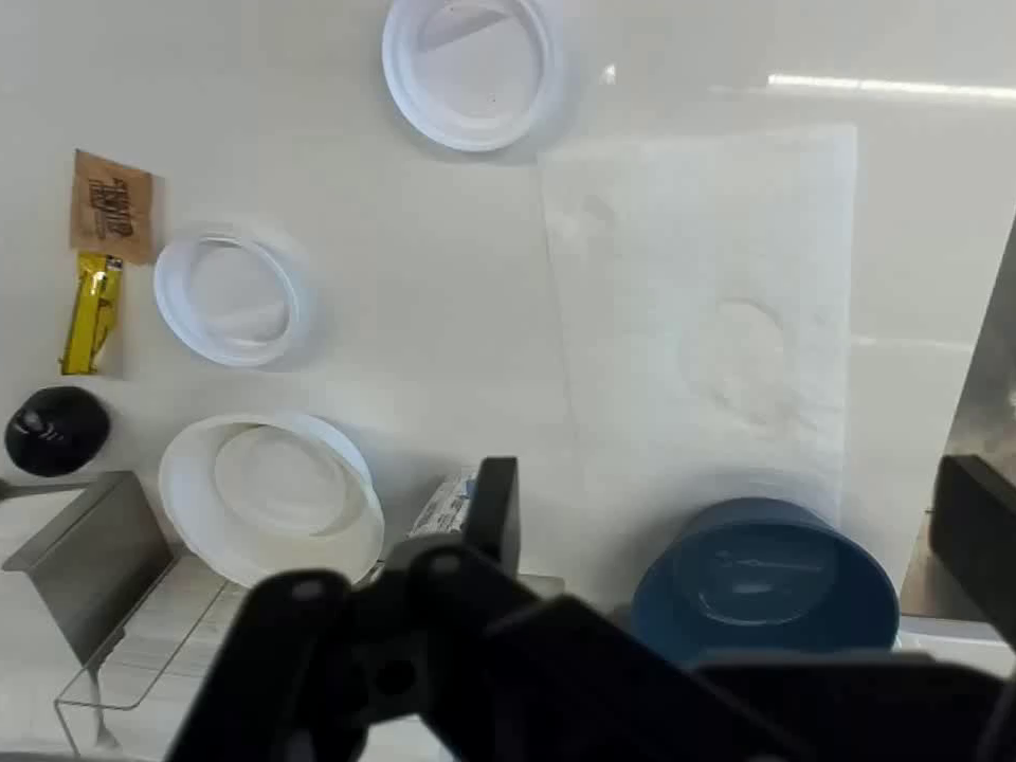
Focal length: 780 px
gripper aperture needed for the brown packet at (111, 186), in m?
0.052 metres
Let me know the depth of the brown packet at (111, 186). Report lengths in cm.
49.4 centimetres
